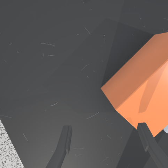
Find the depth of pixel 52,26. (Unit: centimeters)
around 16.6 cm
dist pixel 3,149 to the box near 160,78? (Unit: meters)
around 0.252 m
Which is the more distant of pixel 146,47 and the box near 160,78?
pixel 146,47
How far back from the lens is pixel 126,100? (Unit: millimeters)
around 121 mm
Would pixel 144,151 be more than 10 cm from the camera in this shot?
yep
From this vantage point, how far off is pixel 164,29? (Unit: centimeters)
around 17.6 cm
